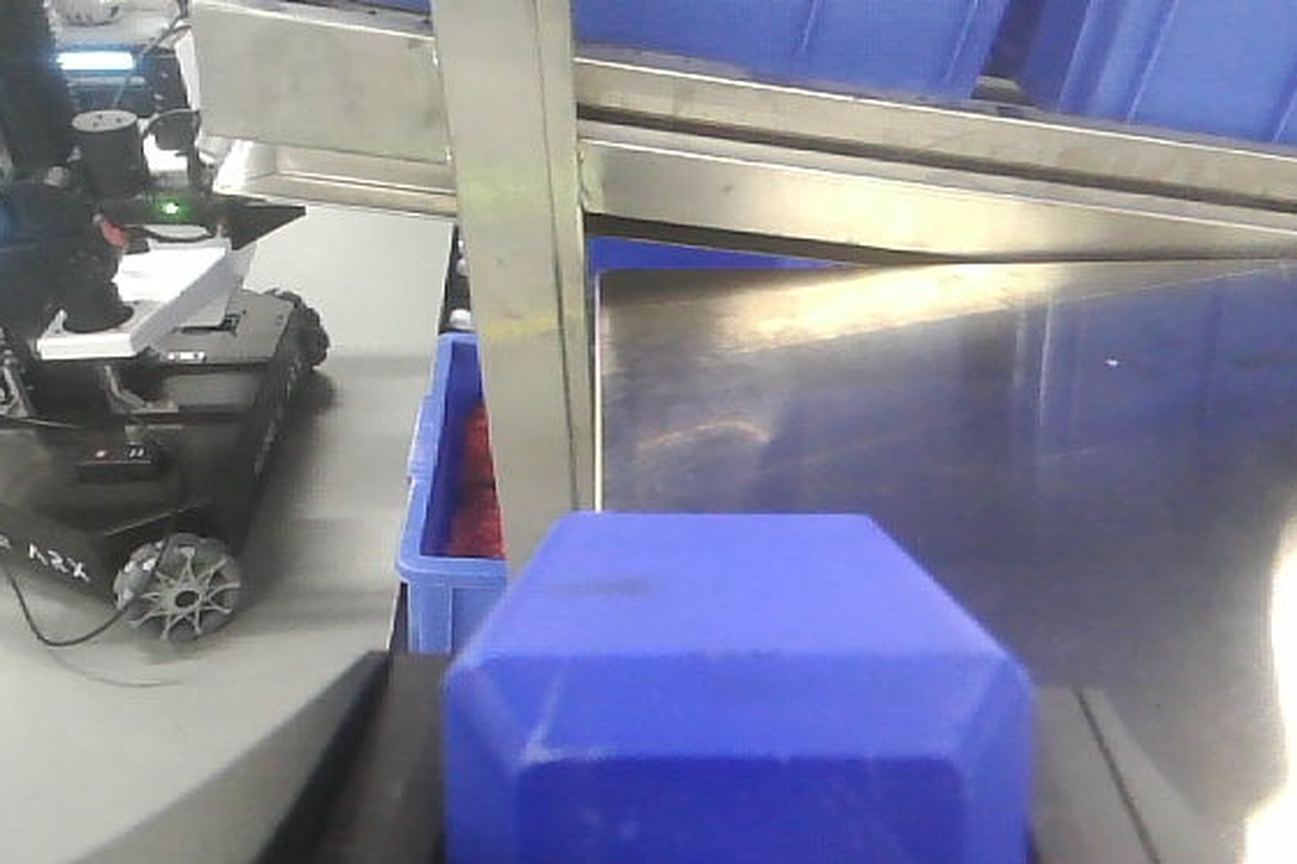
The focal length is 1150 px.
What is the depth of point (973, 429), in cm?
52.5
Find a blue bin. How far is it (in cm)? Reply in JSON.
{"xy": [737, 742], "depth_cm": 7.3}
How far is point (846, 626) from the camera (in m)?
0.088
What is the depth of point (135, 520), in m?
1.368
